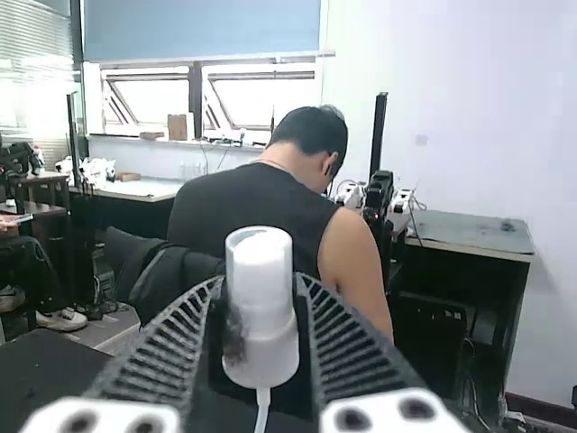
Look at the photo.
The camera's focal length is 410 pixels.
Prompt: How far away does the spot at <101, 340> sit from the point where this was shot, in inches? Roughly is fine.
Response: Roughly 72 inches.

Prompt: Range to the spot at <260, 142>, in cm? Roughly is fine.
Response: It's about 206 centimetres away.

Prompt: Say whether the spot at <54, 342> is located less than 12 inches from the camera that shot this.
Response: nope

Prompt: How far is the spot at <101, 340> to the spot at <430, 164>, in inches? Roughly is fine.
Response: ~63 inches

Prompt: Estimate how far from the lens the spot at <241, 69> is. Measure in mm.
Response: It's about 2026 millimetres away.

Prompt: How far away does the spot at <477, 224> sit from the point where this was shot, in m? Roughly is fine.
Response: The spot at <477, 224> sits about 1.50 metres away.

